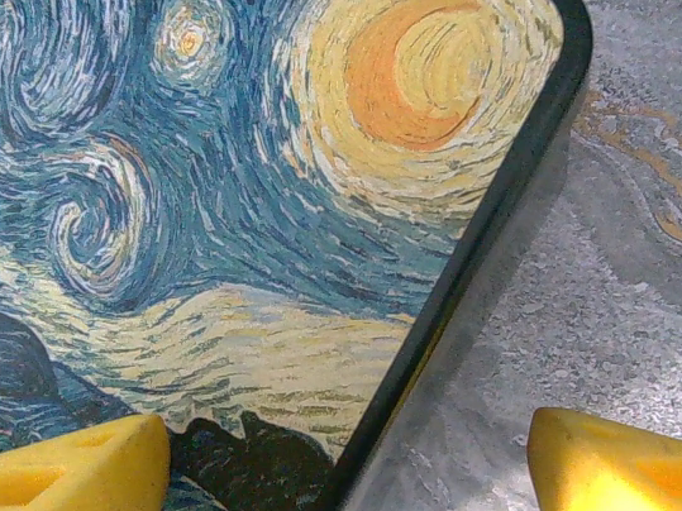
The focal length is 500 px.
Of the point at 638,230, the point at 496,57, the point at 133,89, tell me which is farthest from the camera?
the point at 638,230

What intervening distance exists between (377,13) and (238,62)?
2.8cm

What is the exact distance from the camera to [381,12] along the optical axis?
0.09 m

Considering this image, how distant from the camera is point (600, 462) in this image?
0.07 meters

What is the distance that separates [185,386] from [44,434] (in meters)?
0.04

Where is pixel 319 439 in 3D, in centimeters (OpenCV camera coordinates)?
(-0.4, 3.0, 8.1)

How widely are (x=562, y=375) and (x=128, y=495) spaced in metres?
0.12

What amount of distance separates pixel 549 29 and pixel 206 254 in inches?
2.78

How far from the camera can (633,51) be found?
143mm

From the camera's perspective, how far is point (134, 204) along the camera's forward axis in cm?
10.0

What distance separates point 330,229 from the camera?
8.5 cm

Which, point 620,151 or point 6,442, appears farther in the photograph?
point 620,151

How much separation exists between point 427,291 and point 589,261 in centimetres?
8.7

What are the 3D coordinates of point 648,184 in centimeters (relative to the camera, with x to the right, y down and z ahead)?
(8.8, -2.0, 13.9)

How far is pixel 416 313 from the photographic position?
8.0 cm

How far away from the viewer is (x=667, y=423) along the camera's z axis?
0.436 ft

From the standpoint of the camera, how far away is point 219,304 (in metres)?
0.09

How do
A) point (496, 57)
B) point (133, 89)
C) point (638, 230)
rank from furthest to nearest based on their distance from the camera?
point (638, 230) > point (133, 89) > point (496, 57)

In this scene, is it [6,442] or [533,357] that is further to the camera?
[533,357]

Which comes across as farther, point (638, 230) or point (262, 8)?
point (638, 230)

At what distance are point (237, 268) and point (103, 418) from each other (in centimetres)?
4.2

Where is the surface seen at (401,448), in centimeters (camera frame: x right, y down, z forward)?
(2.0, 6.3, 16.2)

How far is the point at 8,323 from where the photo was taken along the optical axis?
10.9 cm
